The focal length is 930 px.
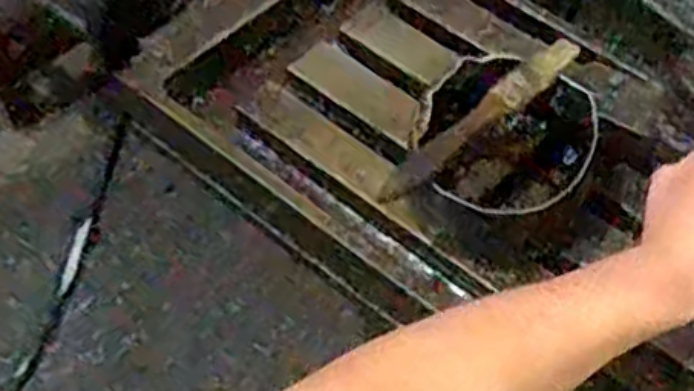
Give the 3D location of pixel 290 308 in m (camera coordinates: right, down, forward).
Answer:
(-0.034, 0.070, 0.594)

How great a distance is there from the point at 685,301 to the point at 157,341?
0.290 metres

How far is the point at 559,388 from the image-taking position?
0.387m

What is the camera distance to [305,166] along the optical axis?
0.629m

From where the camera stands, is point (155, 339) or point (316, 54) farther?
point (316, 54)

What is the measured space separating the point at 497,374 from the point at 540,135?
244 millimetres

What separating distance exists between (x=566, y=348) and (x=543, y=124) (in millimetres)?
220

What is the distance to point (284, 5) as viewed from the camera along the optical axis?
0.663m

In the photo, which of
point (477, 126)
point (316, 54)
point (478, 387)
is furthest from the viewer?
point (316, 54)

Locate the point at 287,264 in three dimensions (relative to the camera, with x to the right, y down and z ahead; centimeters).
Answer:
(-3.6, 4.2, 59.2)

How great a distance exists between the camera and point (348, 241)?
0.621 m

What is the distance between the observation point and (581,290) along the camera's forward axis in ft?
1.318

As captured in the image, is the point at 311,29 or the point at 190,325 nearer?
the point at 190,325

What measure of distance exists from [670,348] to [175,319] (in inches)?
10.82

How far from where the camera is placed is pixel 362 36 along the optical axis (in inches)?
27.22

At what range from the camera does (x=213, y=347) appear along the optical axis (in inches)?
22.36

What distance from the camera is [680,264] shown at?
42.0cm

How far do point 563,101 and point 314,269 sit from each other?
0.619ft

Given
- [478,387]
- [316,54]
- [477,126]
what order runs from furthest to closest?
[316,54]
[477,126]
[478,387]

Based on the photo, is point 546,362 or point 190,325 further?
point 190,325

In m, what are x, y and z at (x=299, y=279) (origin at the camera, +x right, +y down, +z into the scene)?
(-0.029, 0.052, 0.595)

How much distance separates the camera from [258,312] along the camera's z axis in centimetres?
58.0

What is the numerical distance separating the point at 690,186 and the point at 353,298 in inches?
9.57
